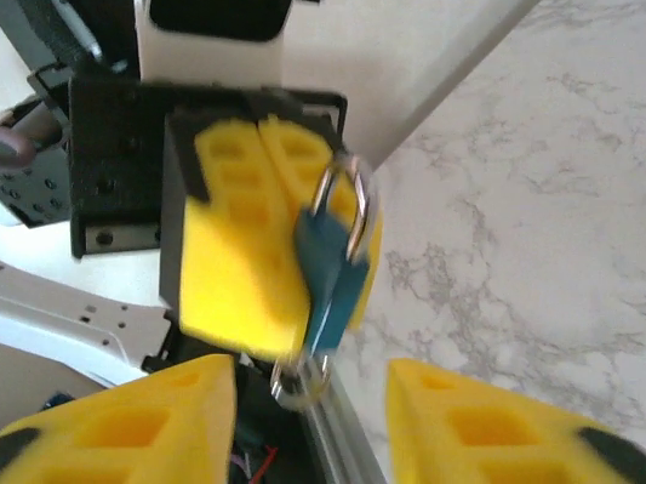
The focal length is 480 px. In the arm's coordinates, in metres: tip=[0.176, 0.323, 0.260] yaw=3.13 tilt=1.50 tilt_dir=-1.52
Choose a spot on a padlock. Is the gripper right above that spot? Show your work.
Padlock: pixel (325, 267)
Where the gripper would land: below the picture
Error right in the picture ≈ 0.013 m
Error up in the picture ≈ 0.014 m
Picture right, in the arm's axes = (cos(yaw), sin(yaw)) = (cos(3.13), sin(3.13)) = (-1.000, 0.012)
Picture up, in the arm's axes = (-sin(yaw), cos(yaw)) = (-0.012, -1.000)
Move = error right * picture right + error up * picture up = 0.013 * (-1.000, 0.012) + 0.014 * (-0.012, -1.000) = (-0.013, -0.014) m
Target = tip + move = (0.176, 0.323) + (-0.013, -0.014) = (0.163, 0.309) m
Distance to move = sqrt((-0.013)^2 + (-0.014)^2) = 0.019 m
Lined up (within 0.02 m)? 0.019 < 0.02, so yes
